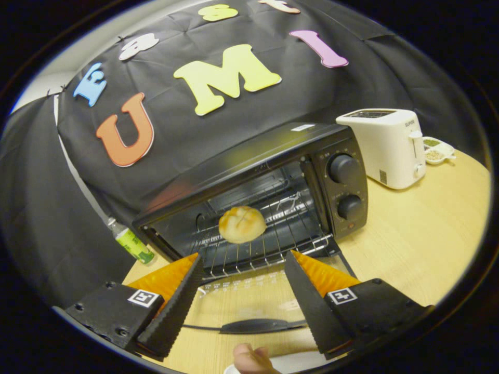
Q: Order the green-labelled bottle at pixel 125,237 and the round golden bread roll at pixel 243,226 by distance to the camera: which is closest?
A: round golden bread roll
Q: Order the black toaster oven at pixel 279,179 and the white toaster at pixel 381,151 by distance to the camera: which is closest?
A: white toaster
Q: To pick up the round golden bread roll at pixel 243,226, how wide is it across? Measure in mm. No need to be exact. Digits only.
A: 63
